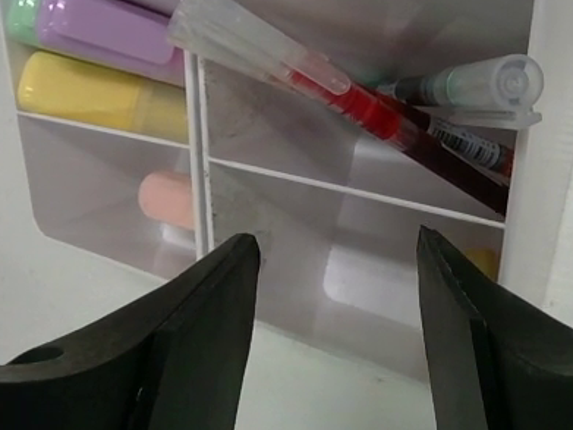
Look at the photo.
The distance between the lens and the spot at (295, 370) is 0.258 m.
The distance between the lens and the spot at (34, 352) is 0.083 m.
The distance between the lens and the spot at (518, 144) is 0.120 m.
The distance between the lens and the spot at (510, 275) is 0.133 m.
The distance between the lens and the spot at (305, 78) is 0.154 m.
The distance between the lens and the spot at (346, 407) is 0.244 m.
